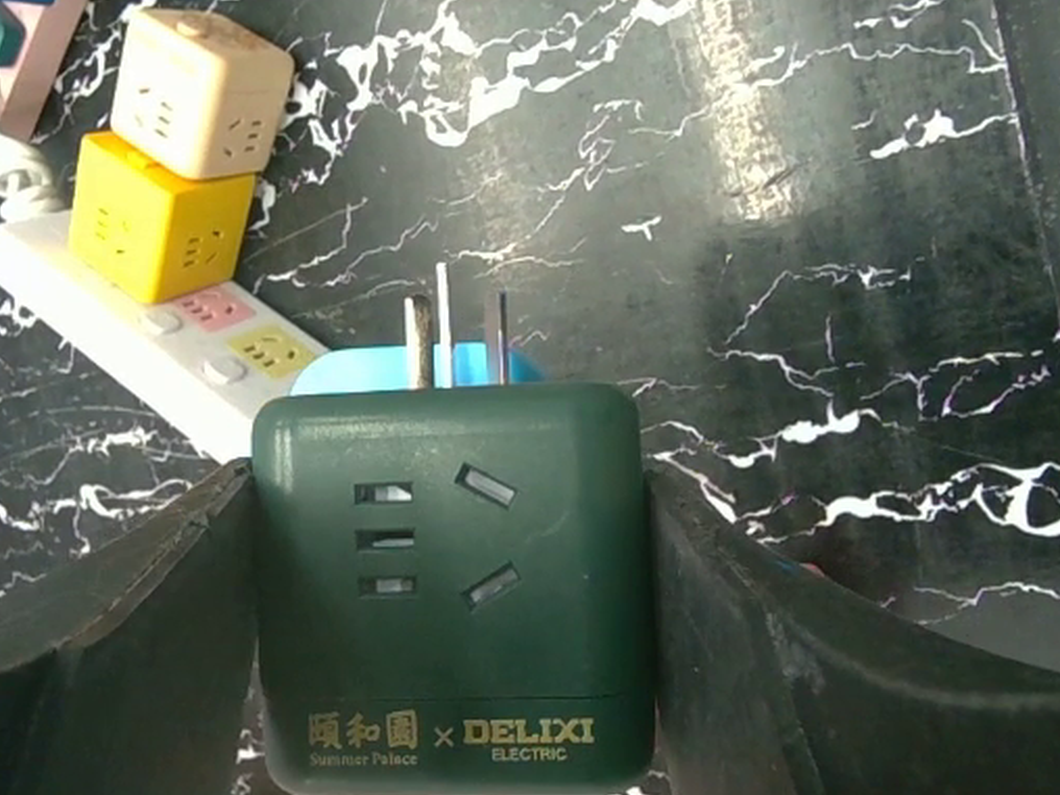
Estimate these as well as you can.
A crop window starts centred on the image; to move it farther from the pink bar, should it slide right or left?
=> right
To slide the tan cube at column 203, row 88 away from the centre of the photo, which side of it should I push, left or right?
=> right
